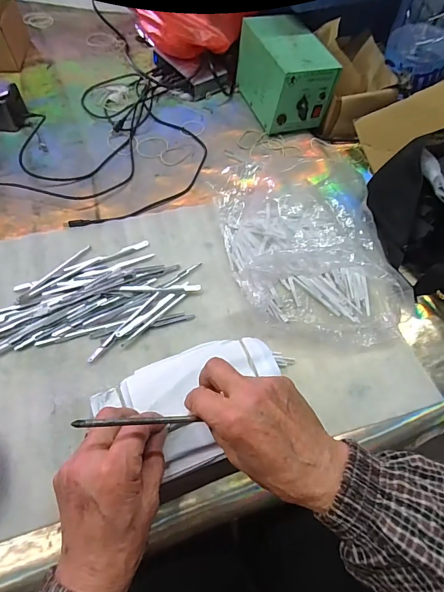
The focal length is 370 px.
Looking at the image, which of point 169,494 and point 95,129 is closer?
point 169,494

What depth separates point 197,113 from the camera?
0.624 metres

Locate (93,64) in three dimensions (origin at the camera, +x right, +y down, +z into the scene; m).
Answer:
(-0.241, -0.434, 0.696)

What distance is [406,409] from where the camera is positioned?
0.375 m

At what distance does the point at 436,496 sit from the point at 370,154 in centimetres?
49.0

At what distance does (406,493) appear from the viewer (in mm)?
242

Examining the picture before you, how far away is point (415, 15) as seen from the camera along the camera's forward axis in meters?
0.535

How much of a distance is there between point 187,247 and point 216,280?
0.061 metres

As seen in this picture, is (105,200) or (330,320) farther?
(105,200)

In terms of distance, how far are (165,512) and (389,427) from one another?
0.739 feet

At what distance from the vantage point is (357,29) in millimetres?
641

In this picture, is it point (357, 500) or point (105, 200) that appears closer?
point (357, 500)

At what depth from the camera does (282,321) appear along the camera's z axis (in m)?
0.416

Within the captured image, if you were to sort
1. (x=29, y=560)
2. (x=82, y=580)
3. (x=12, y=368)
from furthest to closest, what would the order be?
(x=12, y=368) → (x=29, y=560) → (x=82, y=580)

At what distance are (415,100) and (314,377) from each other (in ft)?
1.534

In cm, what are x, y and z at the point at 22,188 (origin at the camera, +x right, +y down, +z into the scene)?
(-27.4, -14.8, 51.0)

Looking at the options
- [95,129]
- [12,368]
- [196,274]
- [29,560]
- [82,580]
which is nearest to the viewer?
[82,580]

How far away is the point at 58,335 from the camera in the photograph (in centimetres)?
39.2

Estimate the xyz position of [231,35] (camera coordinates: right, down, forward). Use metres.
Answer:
(0.015, -0.420, 0.600)

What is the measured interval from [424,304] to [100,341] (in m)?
0.385

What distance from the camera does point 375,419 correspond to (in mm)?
370

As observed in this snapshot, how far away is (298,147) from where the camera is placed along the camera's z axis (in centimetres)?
58.1

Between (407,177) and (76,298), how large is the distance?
431 mm
